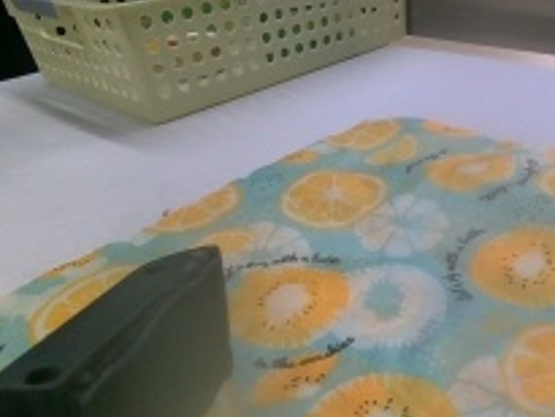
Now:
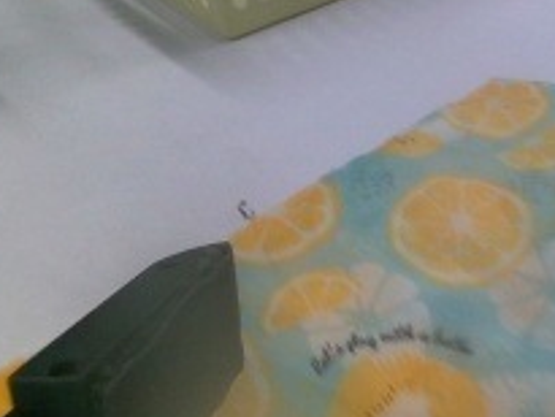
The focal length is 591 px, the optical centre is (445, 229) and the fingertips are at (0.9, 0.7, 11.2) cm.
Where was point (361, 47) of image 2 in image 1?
[263, 118]
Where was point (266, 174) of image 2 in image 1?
[185, 193]
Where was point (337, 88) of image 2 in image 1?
[243, 141]
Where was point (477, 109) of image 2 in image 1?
[349, 136]
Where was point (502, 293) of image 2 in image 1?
[363, 228]
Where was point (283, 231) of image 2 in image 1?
[197, 212]
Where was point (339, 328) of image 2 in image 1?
[240, 260]
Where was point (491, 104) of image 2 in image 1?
[359, 132]
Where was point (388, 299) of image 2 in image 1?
[277, 240]
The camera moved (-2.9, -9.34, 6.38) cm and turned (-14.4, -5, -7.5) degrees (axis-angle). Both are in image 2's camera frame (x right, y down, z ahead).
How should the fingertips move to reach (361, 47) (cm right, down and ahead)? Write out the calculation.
In image 1: (263, 118)
Lens distortion: small
Corrected for the turn = (263, 118) rotated by (14.4, 5, 7.5) degrees = (332, -64)
Parallax in y = -64 − 47 = -111 px
Pixels from centre = -64 − 229 = -293 px
Depth = (focal length × move down − pixels from centre × move ahead) ÷ parallax = (591 × (-9.34) − (-293) × 6.38) ÷ (-111) = (-5519.94 − (-1869.34)) ÷ (-111) = -3650.6 ÷ (-111) = 32.9 cm
Right of the camera = (x − centre x) × depth ÷ focal length = (361 − 445) × 32.9 ÷ 591 = -4.7 cm
Down from the camera = (y − centre y) × depth ÷ focal length = (47 − 229) × 32.9 ÷ 591 = -10.1 cm
Offset = (right, down, depth) − fingertips = (-4.7, -10.1, 32.9) − (0.9, 0.7, 11.2) = (-5.6, -10.8, 21.7) cm
Would closing now pinch that exact spot? no
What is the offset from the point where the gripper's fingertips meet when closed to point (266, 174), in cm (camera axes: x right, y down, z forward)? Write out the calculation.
In image 1: (185, 193)
Lens distortion: small
Corrected for the turn = (185, 193) rotated by (14.4, 5, 7.5) degrees = (249, 11)
Parallax in y = 11 − 174 = -163 px
Pixels from centre = 11 − 229 = -218 px
Depth = (focal length × move down − pixels from centre × move ahead) ÷ parallax = (591 × (-9.34) − (-218) × 6.38) ÷ (-163) = (-5519.94 − (-1390.84)) ÷ (-163) = -4129.1 ÷ (-163) = 25.3 cm
Right of the camera = (x − centre x) × depth ÷ focal length = (266 − 445) × 25.3 ÷ 591 = -7.7 cm
Down from the camera = (y − centre y) × depth ÷ focal length = (174 − 229) × 25.3 ÷ 591 = -2.4 cm
Offset = (right, down, depth) − fingertips = (-7.7, -2.4, 25.3) − (0.9, 0.7, 11.2) = (-8.6, -3.1, 14.1) cm
Would closing now pinch that exact spot? no
